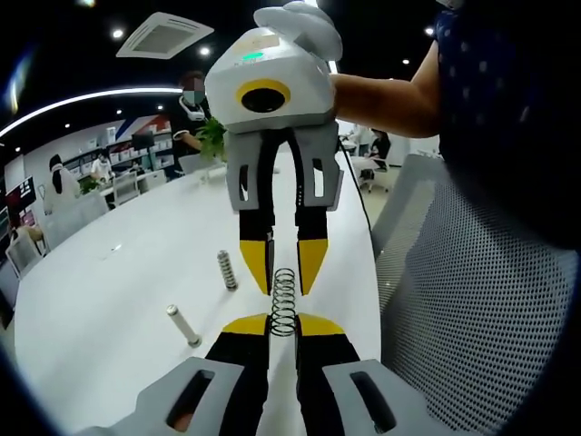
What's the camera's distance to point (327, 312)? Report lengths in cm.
20.2 cm
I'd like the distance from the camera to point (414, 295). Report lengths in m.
0.178 m
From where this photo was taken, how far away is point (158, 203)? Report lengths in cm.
68.4 cm
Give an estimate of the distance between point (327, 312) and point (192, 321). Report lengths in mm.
161 mm
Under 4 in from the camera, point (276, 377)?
No
